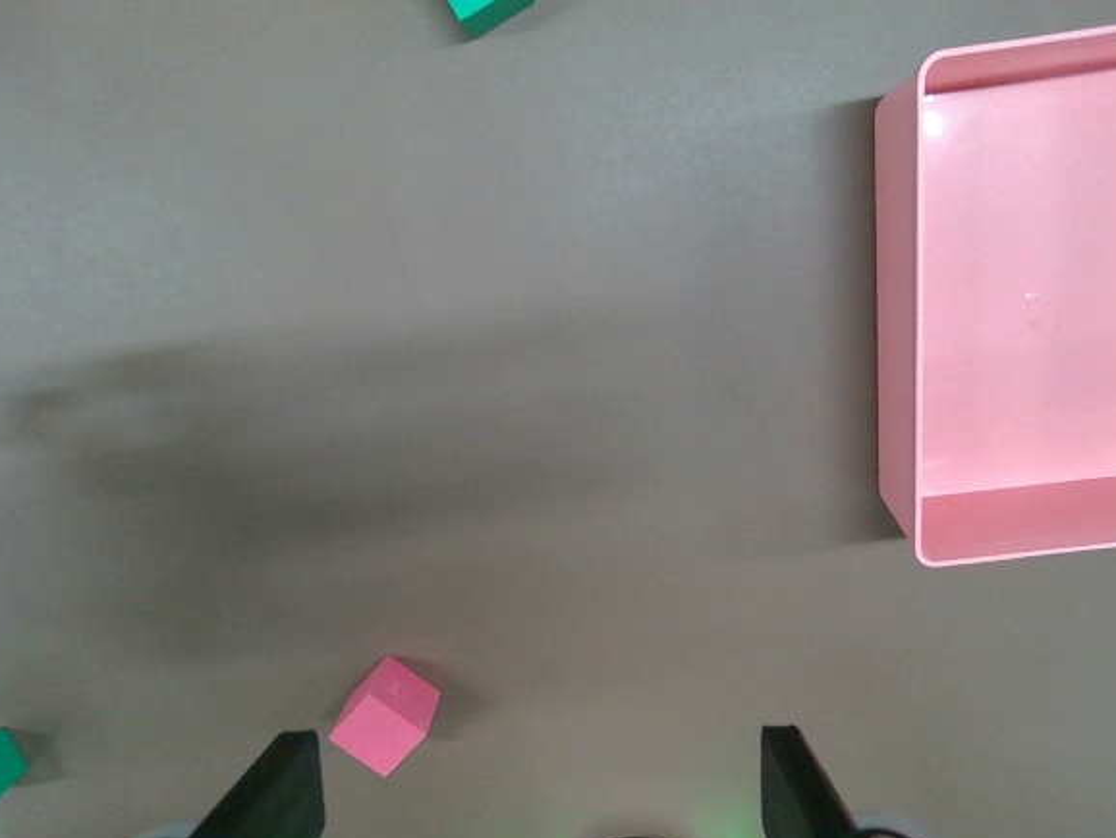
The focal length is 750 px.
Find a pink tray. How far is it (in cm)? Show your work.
Pixel: (1039, 174)
Opposite edges: (1040, 39), (1040, 553)
Size in pixels = 553 − 39 = 514 px
Real size ≈ 32.6 cm
Depth = focal length × real size ÷ size in pixels = 750 × 32.6 ÷ 514 = 47.6 cm
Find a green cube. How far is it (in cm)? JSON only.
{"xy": [0, 773], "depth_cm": 67.9}
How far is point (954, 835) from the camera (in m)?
0.712
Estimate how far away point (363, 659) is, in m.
0.663
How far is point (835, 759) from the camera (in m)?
0.688
